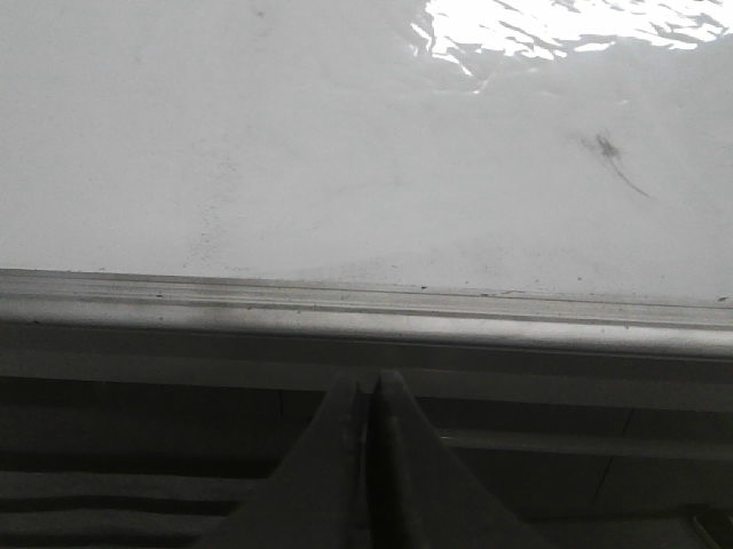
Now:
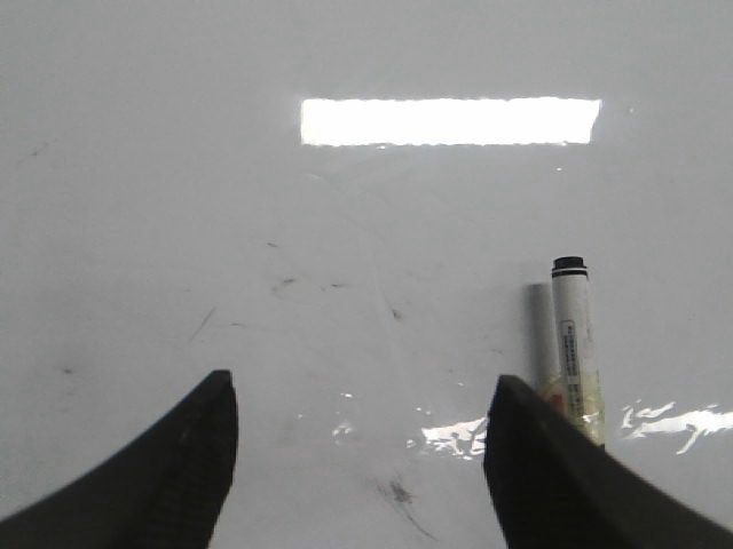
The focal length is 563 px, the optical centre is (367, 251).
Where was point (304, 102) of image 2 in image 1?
out of view
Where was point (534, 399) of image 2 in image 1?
on the gripper
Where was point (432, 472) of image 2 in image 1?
[646, 129]
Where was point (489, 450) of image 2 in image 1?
on the gripper
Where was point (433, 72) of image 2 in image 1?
out of view
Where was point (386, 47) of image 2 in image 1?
out of view
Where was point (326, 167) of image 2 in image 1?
out of view
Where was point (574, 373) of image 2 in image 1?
out of view
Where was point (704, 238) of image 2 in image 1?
out of view
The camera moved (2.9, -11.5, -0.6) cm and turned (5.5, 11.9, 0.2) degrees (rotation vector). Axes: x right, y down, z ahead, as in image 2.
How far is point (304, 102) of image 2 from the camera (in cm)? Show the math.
Same point in image 1: out of view, so can't triangulate
Depth by eye ≈ 25.5 cm
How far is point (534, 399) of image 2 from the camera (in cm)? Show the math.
Same point in image 1: it moves with the camera, so can't triangulate
Depth by eye ≈ 10.3 cm
